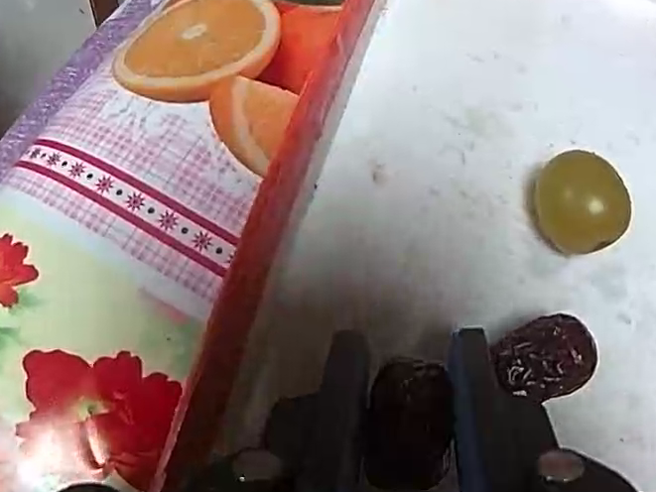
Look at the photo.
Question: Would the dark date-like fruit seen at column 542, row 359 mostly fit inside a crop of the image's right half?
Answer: yes

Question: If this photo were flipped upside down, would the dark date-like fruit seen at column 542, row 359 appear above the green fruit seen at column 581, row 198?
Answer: yes

